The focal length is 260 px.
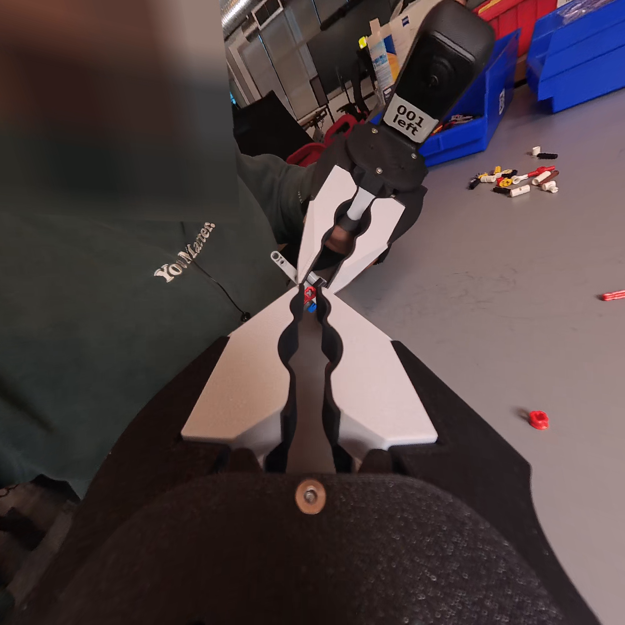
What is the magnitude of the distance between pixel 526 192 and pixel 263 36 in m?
6.924

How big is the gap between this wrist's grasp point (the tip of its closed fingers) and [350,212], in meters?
0.121

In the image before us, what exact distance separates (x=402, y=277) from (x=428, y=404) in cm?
23.9

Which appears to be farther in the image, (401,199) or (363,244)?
(401,199)

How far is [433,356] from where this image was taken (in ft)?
0.669

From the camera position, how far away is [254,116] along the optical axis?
3.747ft

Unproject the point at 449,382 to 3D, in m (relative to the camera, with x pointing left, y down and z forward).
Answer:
(-0.095, 0.049, 0.183)

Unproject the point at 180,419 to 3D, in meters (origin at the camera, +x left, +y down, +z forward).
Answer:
(0.034, 0.027, 0.067)

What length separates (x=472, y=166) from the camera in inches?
15.92

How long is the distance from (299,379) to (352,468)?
98mm

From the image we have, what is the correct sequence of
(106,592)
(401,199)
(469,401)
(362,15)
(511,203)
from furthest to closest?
1. (362,15)
2. (511,203)
3. (401,199)
4. (469,401)
5. (106,592)

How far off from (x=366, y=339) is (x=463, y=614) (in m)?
0.066

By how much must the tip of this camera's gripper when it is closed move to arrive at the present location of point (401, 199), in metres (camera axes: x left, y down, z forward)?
(-0.073, -0.078, 0.062)

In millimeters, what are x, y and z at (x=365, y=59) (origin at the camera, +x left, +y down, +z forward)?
(-566, -2697, 2790)

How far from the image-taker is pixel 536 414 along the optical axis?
0.143 meters

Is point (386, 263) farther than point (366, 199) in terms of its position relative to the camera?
Yes

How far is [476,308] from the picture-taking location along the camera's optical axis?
217 millimetres

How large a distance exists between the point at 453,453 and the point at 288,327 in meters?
0.064

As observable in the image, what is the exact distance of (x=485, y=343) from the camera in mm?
191

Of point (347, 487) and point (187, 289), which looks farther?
point (187, 289)

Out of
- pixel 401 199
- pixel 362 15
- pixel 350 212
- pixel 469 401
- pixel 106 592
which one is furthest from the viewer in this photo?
pixel 362 15

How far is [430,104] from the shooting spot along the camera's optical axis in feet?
0.615

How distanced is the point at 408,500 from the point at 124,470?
5.9cm

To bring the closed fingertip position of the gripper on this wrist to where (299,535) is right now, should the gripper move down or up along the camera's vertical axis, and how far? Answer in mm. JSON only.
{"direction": "down", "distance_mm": 52}

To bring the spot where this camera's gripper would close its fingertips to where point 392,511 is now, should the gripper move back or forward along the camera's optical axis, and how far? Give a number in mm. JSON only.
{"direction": "back", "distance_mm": 105}

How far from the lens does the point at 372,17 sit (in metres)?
3.975

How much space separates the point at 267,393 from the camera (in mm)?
74
